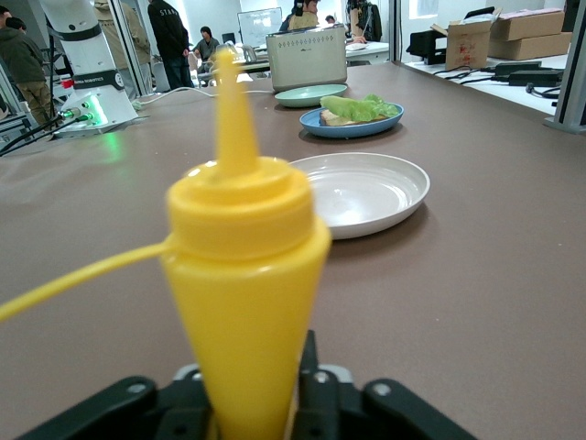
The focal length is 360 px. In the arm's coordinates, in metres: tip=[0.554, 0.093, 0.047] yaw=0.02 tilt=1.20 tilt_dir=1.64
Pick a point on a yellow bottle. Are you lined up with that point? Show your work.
Yellow bottle: at (243, 303)
Spot straight below the gripper: (288, 416)
Gap right in the picture ≈ 0.011 m (as if seen from straight overhead; perspective puts the point's pixel left of the landing spot)
Gap up in the picture ≈ -0.059 m (as if seen from straight overhead; perspective puts the point's pixel above the landing spot)
Picture right, in the arm's axes = (cos(yaw), sin(yaw)) = (cos(0.02), sin(0.02)) = (1.000, 0.020)
Picture up, in the arm's axes = (-sin(yaw), cos(yaw)) = (-0.020, 1.000)
Move = gap right · picture right + gap up · picture up = 0.011 · (1.000, 0.020) + (-0.059) · (-0.020, 1.000) = (0.012, -0.059) m
Target = tip + move = (0.554, 0.093) + (0.012, -0.059) = (0.566, 0.034) m
Distance to move = √(0.012² + (-0.059)²) = 0.060 m
Lined up (within 0.02 m)? 0.060 ≥ 0.02, so no
